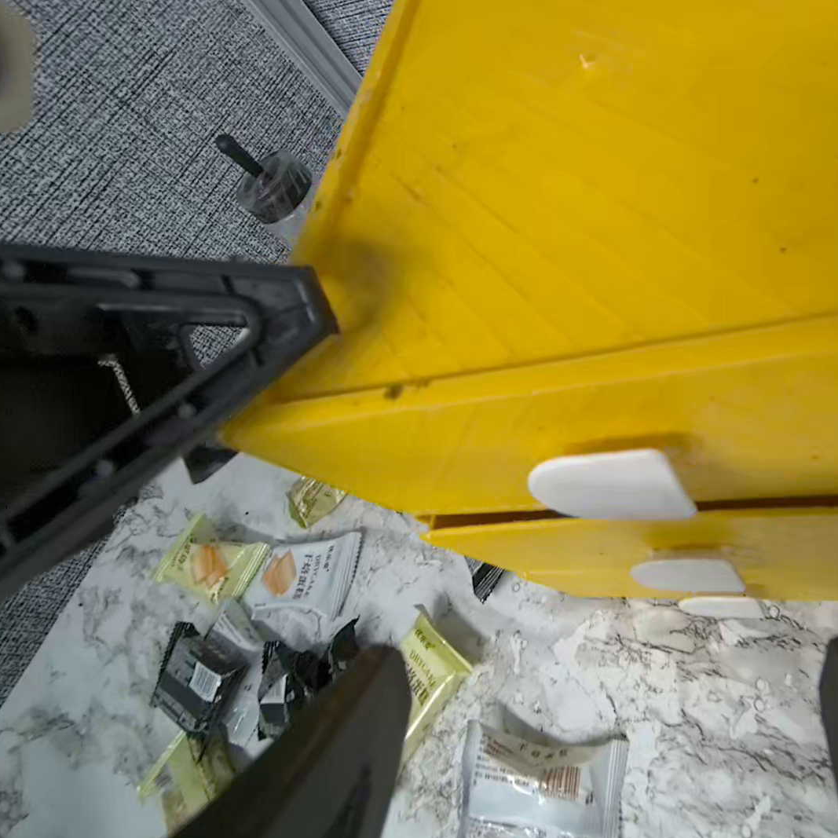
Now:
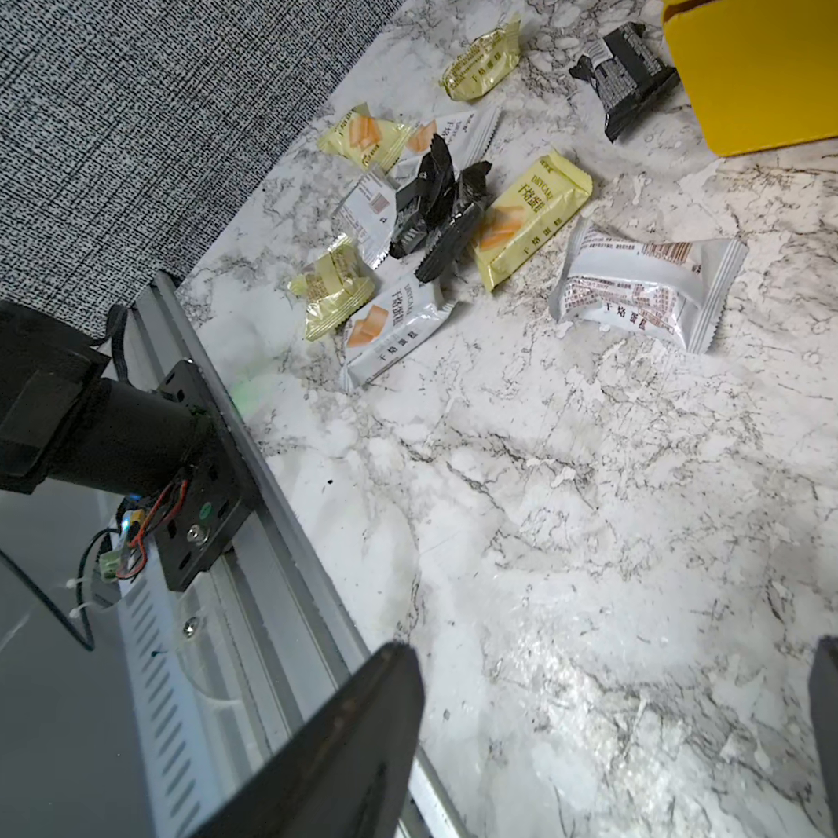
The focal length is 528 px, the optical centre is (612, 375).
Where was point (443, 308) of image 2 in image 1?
hidden
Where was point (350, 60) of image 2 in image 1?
hidden
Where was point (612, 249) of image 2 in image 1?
[508, 784]
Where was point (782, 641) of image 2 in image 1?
out of view
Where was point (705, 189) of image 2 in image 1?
[578, 660]
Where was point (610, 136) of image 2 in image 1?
[480, 592]
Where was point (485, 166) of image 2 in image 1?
[355, 621]
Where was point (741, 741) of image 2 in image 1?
out of view
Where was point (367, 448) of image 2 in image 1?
out of view
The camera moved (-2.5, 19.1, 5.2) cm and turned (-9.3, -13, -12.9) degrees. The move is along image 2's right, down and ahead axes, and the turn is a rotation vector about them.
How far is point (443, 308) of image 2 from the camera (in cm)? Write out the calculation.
Same point in image 1: hidden, so can't triangulate
Estimated depth ~ 31.2 cm
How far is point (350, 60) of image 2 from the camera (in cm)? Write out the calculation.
Same point in image 1: hidden, so can't triangulate
Estimated depth ~ 65.0 cm
